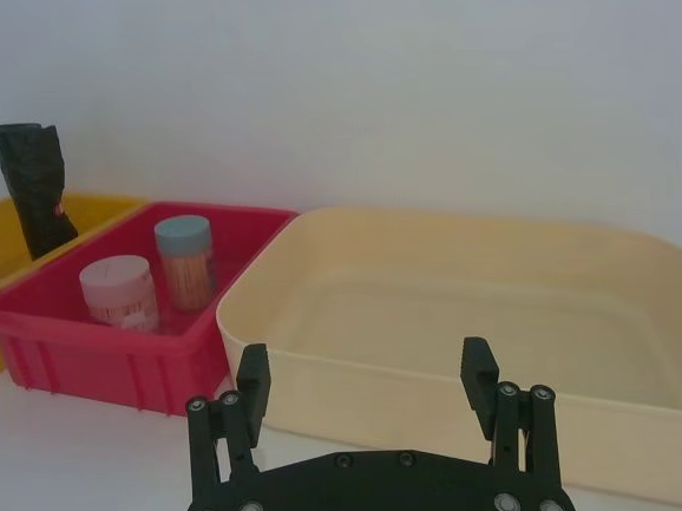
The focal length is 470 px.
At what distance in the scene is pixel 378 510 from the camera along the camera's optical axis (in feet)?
0.329

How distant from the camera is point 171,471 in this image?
0.307 metres

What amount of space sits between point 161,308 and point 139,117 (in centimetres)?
24.1

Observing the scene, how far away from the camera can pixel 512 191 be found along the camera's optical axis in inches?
18.34

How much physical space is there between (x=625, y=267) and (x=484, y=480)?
1.323 feet

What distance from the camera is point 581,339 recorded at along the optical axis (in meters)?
0.408

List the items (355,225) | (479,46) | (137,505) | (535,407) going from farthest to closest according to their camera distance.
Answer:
(355,225) → (479,46) → (137,505) → (535,407)

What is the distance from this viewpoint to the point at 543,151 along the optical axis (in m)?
0.440

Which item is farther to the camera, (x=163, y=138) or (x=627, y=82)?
(x=163, y=138)

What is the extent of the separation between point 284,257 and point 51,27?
0.381 meters

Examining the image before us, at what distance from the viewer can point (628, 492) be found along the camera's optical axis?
0.280 meters

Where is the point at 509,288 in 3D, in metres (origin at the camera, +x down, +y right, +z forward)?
(0.034, 0.171, 0.469)

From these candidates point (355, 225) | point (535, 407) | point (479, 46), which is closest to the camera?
point (535, 407)

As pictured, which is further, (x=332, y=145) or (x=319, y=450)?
(x=332, y=145)

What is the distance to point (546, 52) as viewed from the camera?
40.1 cm

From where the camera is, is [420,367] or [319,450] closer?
[319,450]

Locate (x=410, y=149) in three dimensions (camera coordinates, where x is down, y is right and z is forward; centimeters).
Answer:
(-10.9, 7.1, 47.4)

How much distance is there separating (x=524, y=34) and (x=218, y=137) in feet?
1.084

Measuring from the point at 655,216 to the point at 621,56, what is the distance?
0.522 feet

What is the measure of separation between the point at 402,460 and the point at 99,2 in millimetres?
561

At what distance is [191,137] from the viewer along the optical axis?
535 millimetres

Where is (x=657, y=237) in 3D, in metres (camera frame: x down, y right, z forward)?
(-0.016, 0.286, 0.412)

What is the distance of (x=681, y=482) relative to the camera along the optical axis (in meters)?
0.265
